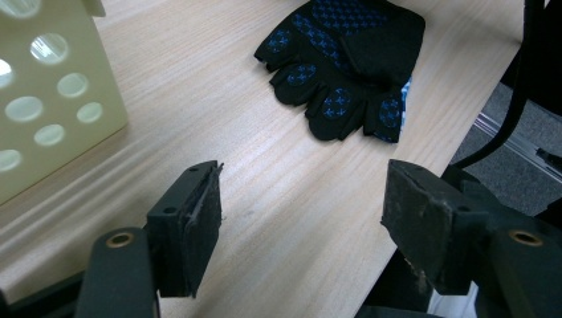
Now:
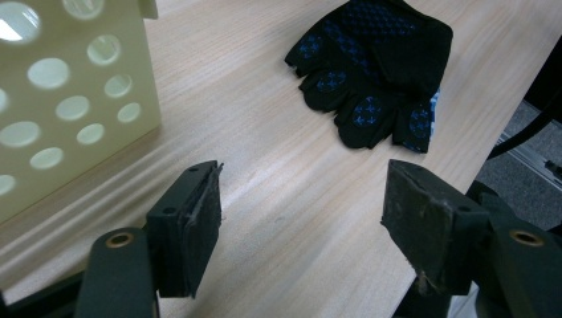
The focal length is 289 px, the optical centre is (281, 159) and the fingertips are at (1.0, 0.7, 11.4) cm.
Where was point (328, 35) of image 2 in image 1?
[297, 29]
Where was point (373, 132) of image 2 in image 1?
[343, 124]
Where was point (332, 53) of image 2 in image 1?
[301, 47]
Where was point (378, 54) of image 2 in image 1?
[347, 46]
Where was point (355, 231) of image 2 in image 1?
[325, 222]
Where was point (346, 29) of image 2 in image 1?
[317, 23]
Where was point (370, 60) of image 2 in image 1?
[340, 52]
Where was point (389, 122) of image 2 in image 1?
[359, 113]
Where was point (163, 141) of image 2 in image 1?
[131, 140]
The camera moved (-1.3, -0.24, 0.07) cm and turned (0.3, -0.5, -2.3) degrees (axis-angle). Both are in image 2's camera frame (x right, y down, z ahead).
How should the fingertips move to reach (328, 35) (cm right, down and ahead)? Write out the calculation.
Match in image 1: (297, 29)
Lens distortion: small
Without the rotation = (297, 29) rotated by (-0.3, 0.5, 2.3) degrees = (305, 32)
Disparity in x = 305 - 328 = -23 px
Pixels from centre = 305 - 281 = 24 px
Depth = (focal length × move right - pixels from centre × move ahead) / disparity = (289 × (-1.3) - 24 × 0.07) / (-23) = (-375.7 - 1.68) / (-23) = -377.38 / (-23) = 16.4 cm
Right of the camera = (x - centre x) × depth / focal length = (328 - 281) × 16.4 / 289 = 2.7 cm
Down from the camera = (y - centre y) × depth / focal length = (35 - 159) × 16.4 / 289 = -7.0 cm
From the fingertips = (right, down, depth) - fingertips = (2.7, -7.0, 16.4) - (1.0, 0.7, 11.4) = (1.7, -7.7, 5.0) cm
Would closing now pinch that exact spot? no
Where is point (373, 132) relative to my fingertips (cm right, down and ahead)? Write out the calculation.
Match in image 1: (343, 124)
Lens distortion: small
Without the rotation = (343, 124) rotated by (-0.3, 0.5, 2.3) degrees = (347, 128)
Disparity in x = 347 - 373 = -26 px
Pixels from centre = 347 - 281 = 66 px
Depth = (focal length × move right - pixels from centre × move ahead) / disparity = (289 × (-1.3) - 66 × 0.07) / (-26) = (-375.7 - 4.62) / (-26) = -380.32 / (-26) = 14.6 cm
Right of the camera = (x - centre x) × depth / focal length = (373 - 281) × 14.6 / 289 = 4.6 cm
Down from the camera = (y - centre y) × depth / focal length = (132 - 159) × 14.6 / 289 = -1.4 cm
From the fingertips = (right, down, depth) - fingertips = (4.6, -1.4, 14.6) - (1.0, 0.7, 11.4) = (3.6, -2.1, 3.2) cm
Would closing now pinch that exact spot? no
